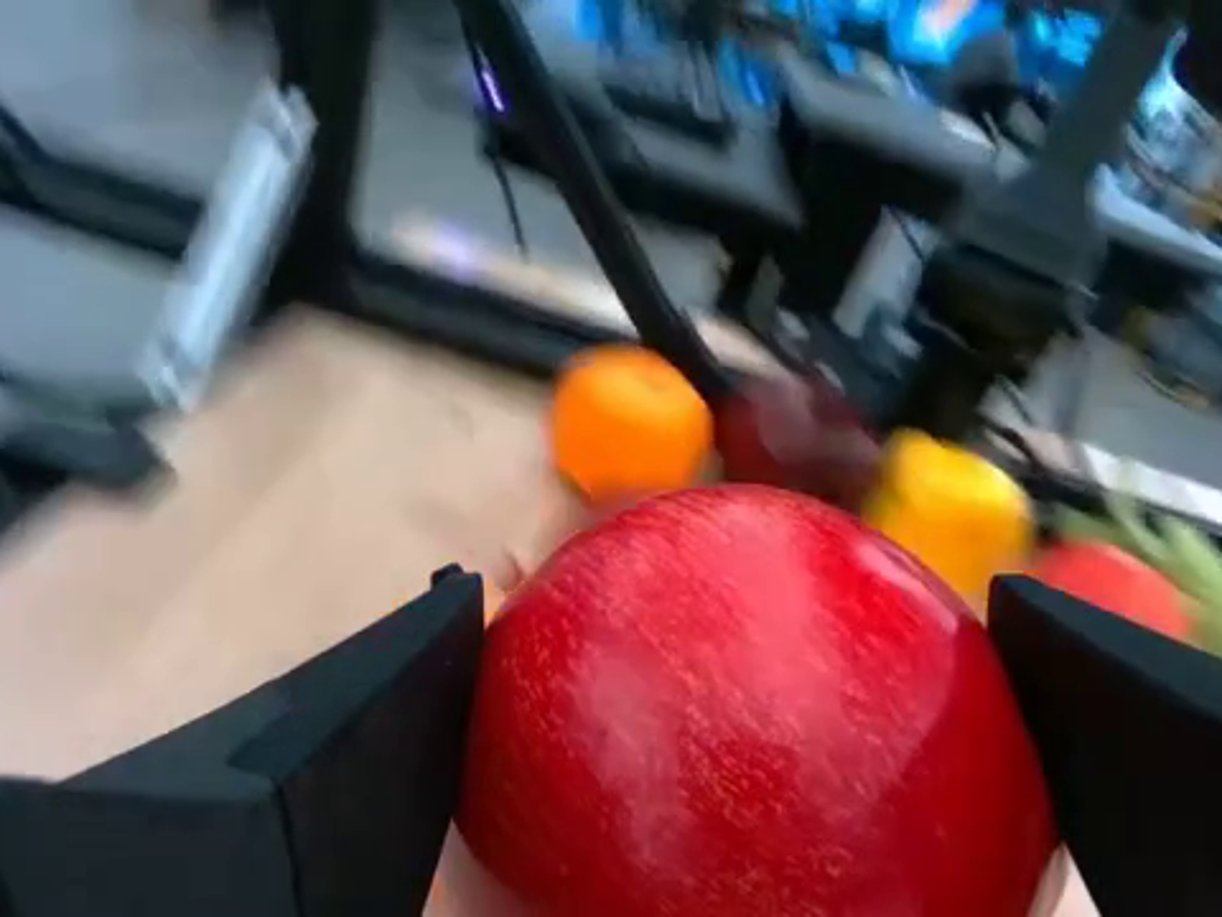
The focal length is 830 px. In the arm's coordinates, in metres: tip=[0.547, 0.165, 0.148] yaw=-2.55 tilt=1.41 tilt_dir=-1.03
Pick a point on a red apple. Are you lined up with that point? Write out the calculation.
Red apple: at (744, 673)
Going straight down, the gripper lands at: (751, 603)
Offset right in the picture ≈ -0.008 m
Offset up in the picture ≈ -0.026 m
Picture right, in the arm's axes = (cos(yaw), sin(yaw)) = (cos(-2.55), sin(-2.55)) = (-0.830, -0.558)
Picture up, in the arm's axes = (-sin(yaw), cos(yaw)) = (0.558, -0.830)
Move = offset right × picture right + offset up × picture up = -0.008 × (-0.830, -0.558) + (-0.026) × (0.558, -0.830) = (-0.008, 0.026) m
Target = tip + move = (0.547, 0.165) + (-0.008, 0.026) = (0.539, 0.191) m
Length of the move = √((-0.008)² + 0.026²) = 0.027 m
Lined up (within 0.02 m)? 0.027 ≥ 0.02, so no
